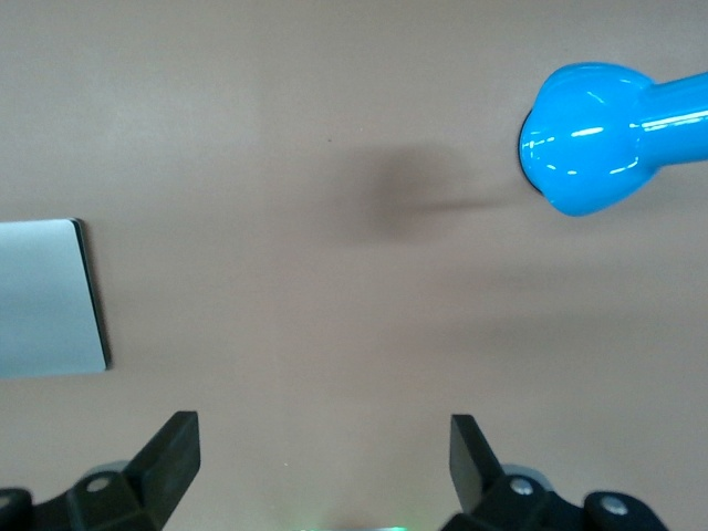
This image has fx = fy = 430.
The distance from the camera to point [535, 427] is 63.0 cm.
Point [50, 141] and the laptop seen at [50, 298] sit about 20.3 cm from each other.
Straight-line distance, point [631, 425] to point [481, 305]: 30.3 cm.
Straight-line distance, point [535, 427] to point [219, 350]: 47.3 cm.
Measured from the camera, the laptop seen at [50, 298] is 56.2 cm away.
